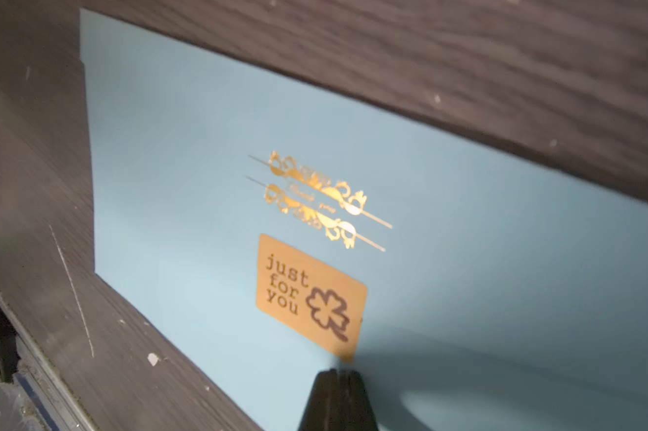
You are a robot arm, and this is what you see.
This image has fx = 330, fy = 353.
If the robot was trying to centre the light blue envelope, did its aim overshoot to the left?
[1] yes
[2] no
1
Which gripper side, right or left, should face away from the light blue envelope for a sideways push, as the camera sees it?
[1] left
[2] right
1
